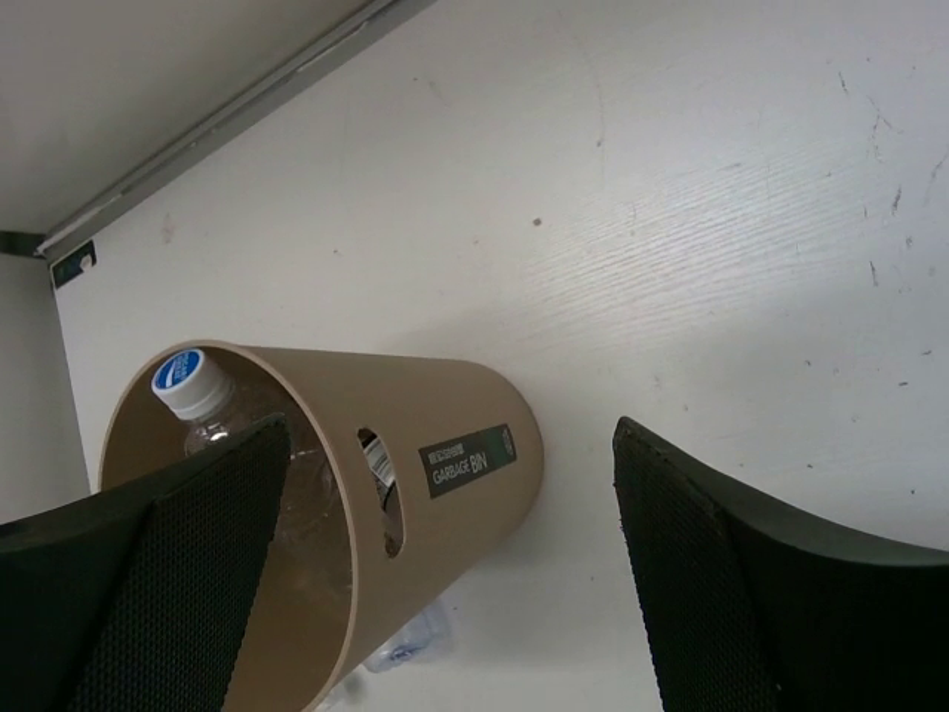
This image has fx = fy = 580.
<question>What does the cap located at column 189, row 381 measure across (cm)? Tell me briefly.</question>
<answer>Somewhere near 3.4 cm.</answer>
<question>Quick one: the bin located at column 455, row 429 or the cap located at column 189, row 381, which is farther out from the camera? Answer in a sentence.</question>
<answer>The bin is deeper.</answer>
